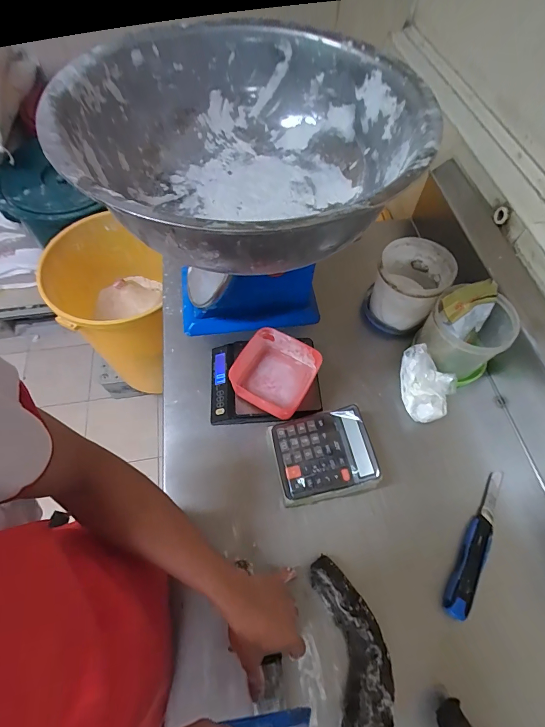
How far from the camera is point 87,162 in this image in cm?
45.0

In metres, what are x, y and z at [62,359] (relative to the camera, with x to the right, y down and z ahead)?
(-1.057, -0.018, 1.758)

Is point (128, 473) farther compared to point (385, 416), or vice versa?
point (385, 416)

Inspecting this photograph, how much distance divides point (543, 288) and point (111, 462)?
2.347 feet

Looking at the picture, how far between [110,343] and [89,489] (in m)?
0.789

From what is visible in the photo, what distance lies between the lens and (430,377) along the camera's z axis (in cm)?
63.9

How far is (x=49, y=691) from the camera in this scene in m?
0.243

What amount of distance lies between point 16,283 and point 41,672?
1724mm

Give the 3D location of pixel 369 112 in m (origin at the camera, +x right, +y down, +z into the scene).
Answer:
(0.138, -0.356, 0.497)

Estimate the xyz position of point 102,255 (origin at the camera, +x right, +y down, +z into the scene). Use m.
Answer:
(-0.566, -0.359, 1.165)

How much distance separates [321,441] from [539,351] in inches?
15.06

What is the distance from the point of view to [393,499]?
576mm

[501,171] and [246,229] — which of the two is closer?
[246,229]

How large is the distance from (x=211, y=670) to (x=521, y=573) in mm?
532

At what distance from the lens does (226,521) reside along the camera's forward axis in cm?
56.3

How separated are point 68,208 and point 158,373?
0.602 meters

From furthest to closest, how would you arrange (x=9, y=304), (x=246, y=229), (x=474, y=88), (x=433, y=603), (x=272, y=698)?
(x=9, y=304)
(x=474, y=88)
(x=433, y=603)
(x=272, y=698)
(x=246, y=229)

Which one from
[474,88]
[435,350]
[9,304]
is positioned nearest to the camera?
[435,350]

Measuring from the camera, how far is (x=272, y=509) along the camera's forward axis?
1.864ft

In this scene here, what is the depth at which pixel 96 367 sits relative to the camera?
1410 mm

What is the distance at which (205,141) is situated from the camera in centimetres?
58.8

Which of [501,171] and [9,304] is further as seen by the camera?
[9,304]

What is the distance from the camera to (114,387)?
4.781 feet
